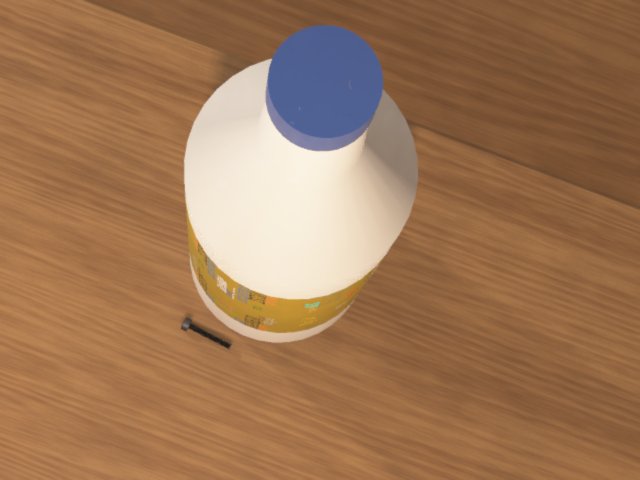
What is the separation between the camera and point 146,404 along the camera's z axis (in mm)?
729

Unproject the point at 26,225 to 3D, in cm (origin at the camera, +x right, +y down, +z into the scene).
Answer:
(-12.5, -0.6, 73.7)

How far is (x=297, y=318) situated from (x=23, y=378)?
0.144 meters

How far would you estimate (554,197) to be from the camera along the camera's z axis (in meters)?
0.754

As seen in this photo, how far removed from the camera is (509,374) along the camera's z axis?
29.15 inches

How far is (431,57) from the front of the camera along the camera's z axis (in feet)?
5.635

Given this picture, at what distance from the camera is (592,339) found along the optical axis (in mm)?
745

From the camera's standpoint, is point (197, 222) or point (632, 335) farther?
point (632, 335)

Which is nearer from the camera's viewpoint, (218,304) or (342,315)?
(218,304)

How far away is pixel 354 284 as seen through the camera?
1.958ft

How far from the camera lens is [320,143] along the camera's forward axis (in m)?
0.450

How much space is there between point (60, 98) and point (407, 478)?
0.221 metres

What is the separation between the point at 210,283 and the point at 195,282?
0.262 feet

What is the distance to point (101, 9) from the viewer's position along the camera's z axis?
0.754 metres

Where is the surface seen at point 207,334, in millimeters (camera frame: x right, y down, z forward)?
(-48, 40, 731)

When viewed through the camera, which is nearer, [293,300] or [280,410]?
[293,300]

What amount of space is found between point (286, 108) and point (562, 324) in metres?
0.330
